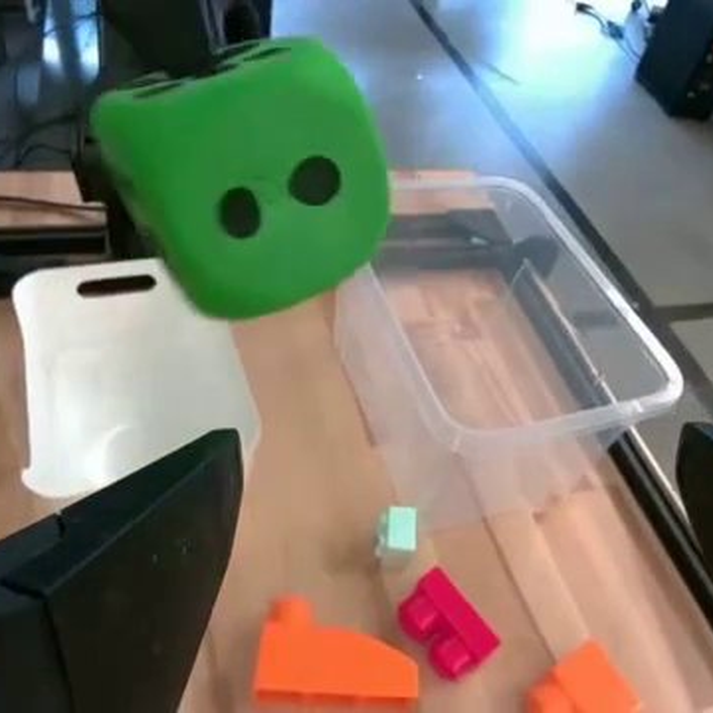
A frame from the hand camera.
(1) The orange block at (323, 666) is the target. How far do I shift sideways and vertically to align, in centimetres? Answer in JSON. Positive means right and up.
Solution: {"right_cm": -6.3, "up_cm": -24.5}
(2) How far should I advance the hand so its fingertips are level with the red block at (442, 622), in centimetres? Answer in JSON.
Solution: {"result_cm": 22.9}
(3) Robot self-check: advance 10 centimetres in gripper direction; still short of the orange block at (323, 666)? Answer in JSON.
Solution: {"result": true}
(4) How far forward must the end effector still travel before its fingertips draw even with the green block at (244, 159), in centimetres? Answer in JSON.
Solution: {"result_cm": 11.2}
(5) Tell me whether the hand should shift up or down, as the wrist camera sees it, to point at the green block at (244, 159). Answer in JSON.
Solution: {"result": "up"}
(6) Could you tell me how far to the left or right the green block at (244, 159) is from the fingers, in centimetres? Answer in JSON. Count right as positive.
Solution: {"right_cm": -6.3}
